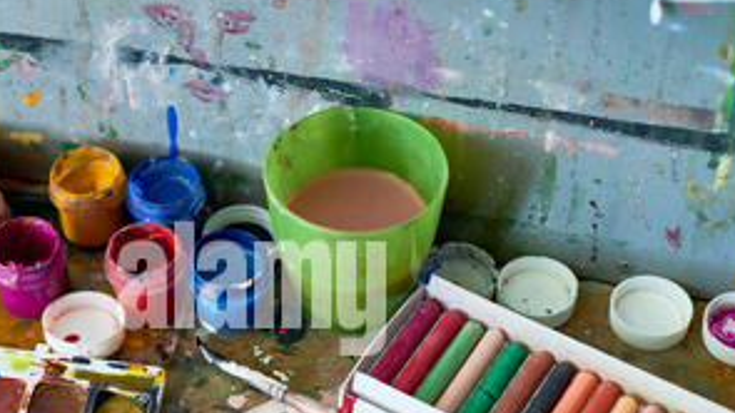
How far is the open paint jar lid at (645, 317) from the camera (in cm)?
70.0
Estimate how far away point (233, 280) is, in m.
0.710
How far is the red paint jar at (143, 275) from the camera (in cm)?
70.8
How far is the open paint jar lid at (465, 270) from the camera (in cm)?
71.9
